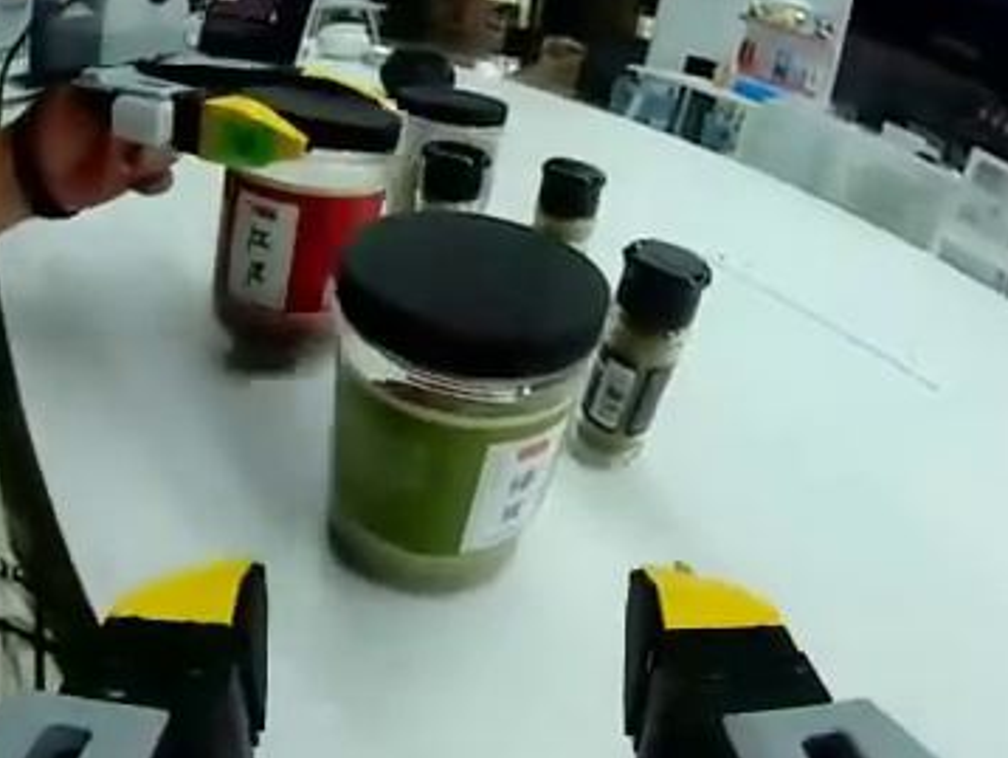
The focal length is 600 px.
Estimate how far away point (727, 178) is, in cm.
88.7
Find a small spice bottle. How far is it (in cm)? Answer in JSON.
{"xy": [665, 283], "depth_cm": 23.2}
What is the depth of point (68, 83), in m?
0.247
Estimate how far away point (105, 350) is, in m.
0.298
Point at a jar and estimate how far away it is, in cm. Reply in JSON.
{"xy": [471, 319], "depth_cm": 15.2}
